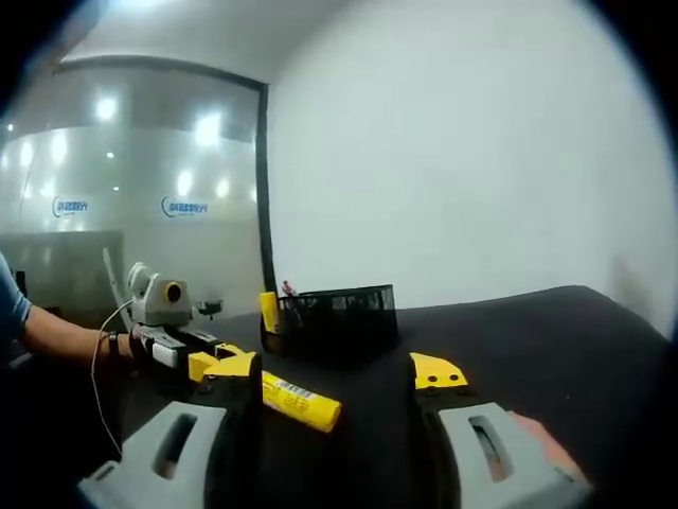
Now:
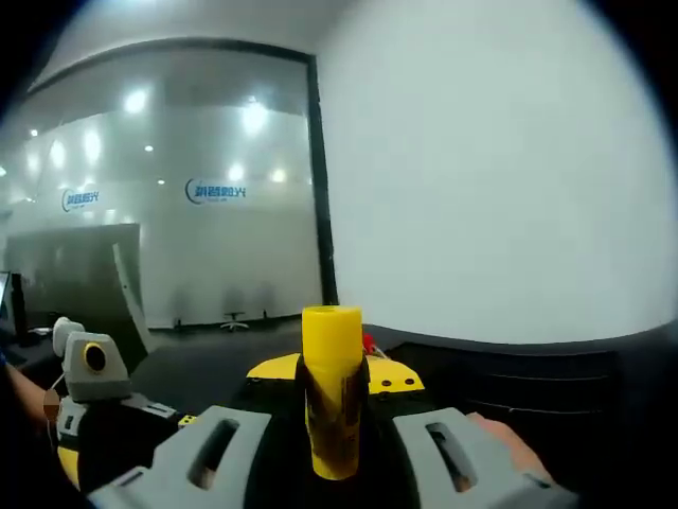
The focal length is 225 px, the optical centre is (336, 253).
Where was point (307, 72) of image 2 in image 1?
[259, 99]
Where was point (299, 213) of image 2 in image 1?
[247, 229]
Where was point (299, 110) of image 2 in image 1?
[250, 136]
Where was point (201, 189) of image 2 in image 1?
[174, 205]
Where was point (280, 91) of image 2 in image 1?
[234, 117]
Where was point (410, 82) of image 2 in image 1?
[334, 130]
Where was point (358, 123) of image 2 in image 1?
[295, 157]
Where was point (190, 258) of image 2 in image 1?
[166, 260]
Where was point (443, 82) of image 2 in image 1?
[356, 133]
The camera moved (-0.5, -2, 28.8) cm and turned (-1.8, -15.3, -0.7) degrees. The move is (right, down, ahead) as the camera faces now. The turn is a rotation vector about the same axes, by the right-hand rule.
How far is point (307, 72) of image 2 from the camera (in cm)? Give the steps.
Match in image 1: (259, 99)
Lens distortion: too large to triangulate
Estimated depth ≈ 102.9 cm
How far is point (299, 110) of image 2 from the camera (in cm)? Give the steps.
Match in image 1: (250, 136)
Lens distortion: too large to triangulate
Estimated depth ≈ 96.2 cm
